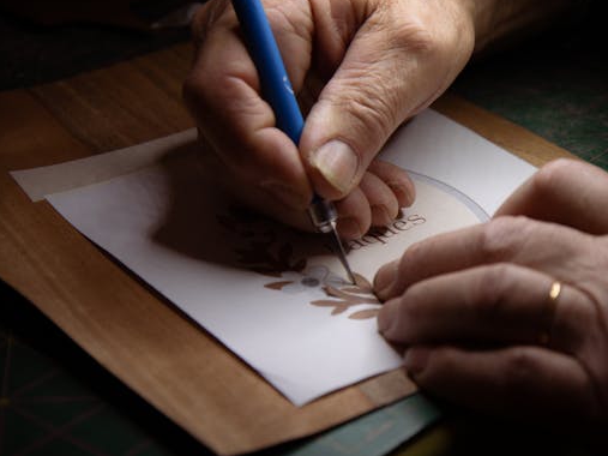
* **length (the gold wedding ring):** 2.0 cm.
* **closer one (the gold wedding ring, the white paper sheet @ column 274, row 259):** The gold wedding ring.
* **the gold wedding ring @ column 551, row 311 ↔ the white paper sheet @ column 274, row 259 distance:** 10.5 cm.
